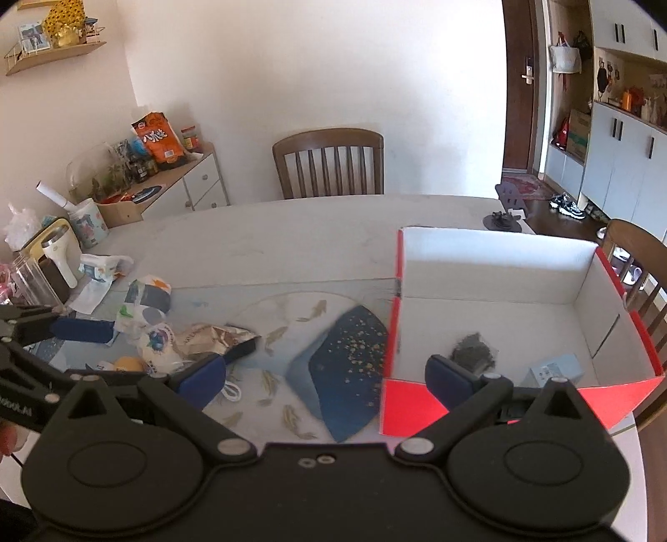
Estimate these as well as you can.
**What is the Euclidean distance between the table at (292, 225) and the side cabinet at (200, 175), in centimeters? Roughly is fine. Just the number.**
76

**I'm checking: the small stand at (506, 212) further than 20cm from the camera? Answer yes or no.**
yes

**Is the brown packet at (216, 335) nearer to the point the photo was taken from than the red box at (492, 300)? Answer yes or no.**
yes

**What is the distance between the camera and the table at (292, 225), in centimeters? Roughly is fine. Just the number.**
63

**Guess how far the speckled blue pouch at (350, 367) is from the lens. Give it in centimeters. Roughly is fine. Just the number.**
35

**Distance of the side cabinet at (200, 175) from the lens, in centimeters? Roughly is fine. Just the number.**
115

